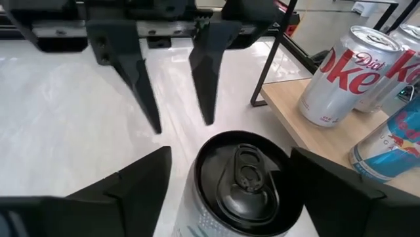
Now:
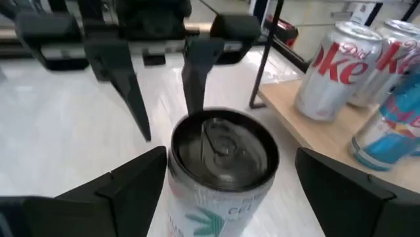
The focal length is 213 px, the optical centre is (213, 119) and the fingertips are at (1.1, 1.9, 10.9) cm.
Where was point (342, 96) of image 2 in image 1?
[349, 104]
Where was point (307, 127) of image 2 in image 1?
[308, 130]
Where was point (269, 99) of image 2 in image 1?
[271, 99]
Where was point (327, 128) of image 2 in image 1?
[329, 132]
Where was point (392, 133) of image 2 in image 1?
[397, 149]
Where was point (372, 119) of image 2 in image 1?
[377, 131]
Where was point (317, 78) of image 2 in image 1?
[325, 84]
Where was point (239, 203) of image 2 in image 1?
out of view
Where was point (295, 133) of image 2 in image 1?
[297, 137]
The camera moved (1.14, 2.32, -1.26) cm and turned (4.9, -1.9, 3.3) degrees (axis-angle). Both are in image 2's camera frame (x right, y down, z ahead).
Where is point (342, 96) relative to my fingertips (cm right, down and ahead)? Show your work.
In image 1: (349, 104)
Lens distortion: small
Without the rotation = (349, 104) rotated by (-4.9, 1.9, -3.3) degrees = (358, 114)
Parallax in y = 114 - 96 = 18 px
Pixels from centre = 114 - 119 = -5 px
Depth = (focal length * move down - pixels from centre * move ahead) / parallax = (213 * 2.32 - (-5) * (-1.26)) / 18 = (494.16 - 6.3) / 18 = 487.86 / 18 = 27.1 cm
Right of the camera ≈ 16.6 cm
Down from the camera ≈ -3.0 cm
From the fingertips = (right, down, depth) - fingertips = (16.6, -3.0, 27.1) - (1.1, 1.9, 10.9) = (15.5, -4.9, 16.2) cm
Would closing now pinch that exact spot? no
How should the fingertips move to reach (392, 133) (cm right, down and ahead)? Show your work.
In image 1: (397, 149)
Lens distortion: small
Without the rotation = (397, 149) rotated by (-4.9, 1.9, -3.3) degrees = (414, 158)
Parallax in y = 158 - 133 = 25 px
Pixels from centre = 158 - 119 = 39 px
Depth = (focal length * move down - pixels from centre * move ahead) / parallax = (213 * 2.32 - 39 * (-1.26)) / 25 = (494.16 - (-49.14)) / 25 = 543.3 / 25 = 21.7 cm
Right of the camera ≈ 18.5 cm
Down from the camera ≈ 1.5 cm
From the fingertips = (right, down, depth) - fingertips = (18.5, 1.5, 21.7) - (1.1, 1.9, 10.9) = (17.4, -0.4, 10.8) cm
Would closing now pinch that exact spot? no
